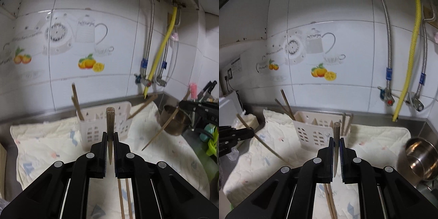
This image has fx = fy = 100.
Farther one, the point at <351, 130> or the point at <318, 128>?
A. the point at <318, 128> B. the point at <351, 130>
B. the point at <351, 130>
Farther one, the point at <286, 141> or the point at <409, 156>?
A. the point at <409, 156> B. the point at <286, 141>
B. the point at <286, 141>
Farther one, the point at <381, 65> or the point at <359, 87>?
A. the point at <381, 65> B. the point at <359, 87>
B. the point at <359, 87>
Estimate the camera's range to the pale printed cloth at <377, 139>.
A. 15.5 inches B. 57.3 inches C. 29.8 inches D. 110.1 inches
A. 15.5 inches
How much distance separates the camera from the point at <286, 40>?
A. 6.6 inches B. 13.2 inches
B. 13.2 inches
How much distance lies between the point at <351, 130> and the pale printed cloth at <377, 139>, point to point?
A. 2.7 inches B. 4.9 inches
B. 4.9 inches
